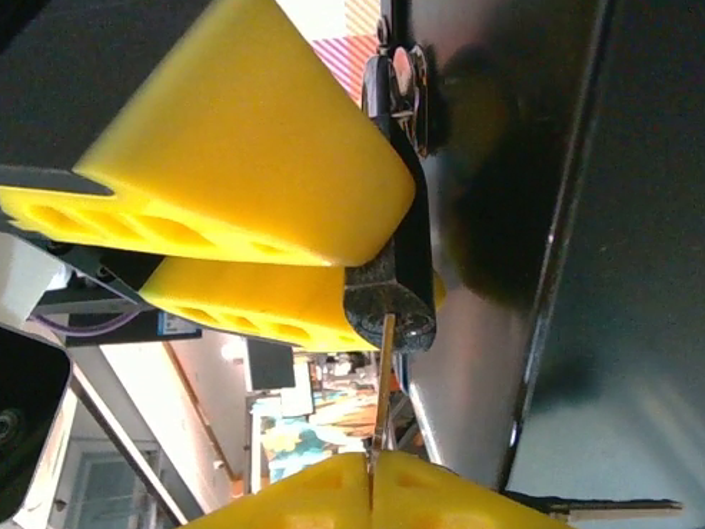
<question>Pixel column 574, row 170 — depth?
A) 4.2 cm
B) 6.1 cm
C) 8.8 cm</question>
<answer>B)</answer>
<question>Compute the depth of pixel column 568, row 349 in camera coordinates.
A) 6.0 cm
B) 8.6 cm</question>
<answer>B)</answer>
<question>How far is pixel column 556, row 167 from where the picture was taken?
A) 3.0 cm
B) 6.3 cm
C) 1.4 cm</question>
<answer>B)</answer>
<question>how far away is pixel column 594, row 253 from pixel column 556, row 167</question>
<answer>1.4 cm.</answer>
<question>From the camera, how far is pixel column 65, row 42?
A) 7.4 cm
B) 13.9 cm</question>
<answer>A)</answer>
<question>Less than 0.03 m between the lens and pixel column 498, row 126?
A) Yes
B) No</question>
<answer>B)</answer>
